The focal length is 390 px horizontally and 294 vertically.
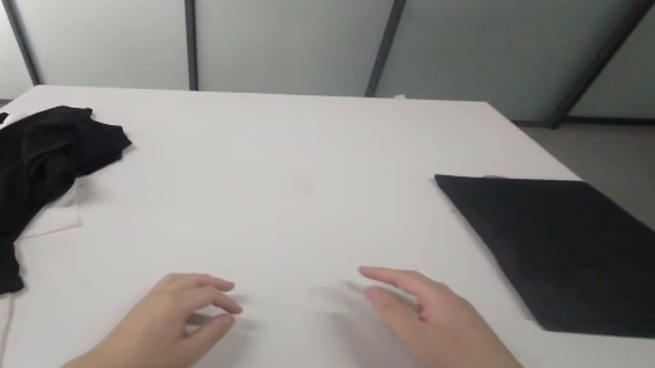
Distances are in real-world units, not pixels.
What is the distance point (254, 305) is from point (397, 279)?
168mm

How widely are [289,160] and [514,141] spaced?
50.4 cm

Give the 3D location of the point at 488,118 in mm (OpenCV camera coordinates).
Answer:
(359, -216, 1068)

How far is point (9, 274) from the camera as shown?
1.392 feet

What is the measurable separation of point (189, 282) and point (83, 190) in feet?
1.07

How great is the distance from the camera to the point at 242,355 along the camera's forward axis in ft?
1.44

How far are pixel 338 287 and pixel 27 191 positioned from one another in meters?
0.47

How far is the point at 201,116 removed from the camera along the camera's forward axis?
887 millimetres

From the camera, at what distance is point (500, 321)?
0.55 m

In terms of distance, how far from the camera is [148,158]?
685 mm

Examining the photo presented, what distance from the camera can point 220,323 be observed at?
0.41 meters

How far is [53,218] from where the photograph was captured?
527 mm

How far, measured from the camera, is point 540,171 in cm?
87.3

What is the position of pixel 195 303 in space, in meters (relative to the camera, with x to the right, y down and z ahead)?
(-0.132, 0.156, 0.394)

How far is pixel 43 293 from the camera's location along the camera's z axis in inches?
17.02

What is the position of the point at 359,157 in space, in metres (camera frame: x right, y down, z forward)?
(0.051, -0.070, 0.798)

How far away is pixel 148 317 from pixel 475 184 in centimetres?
61.2
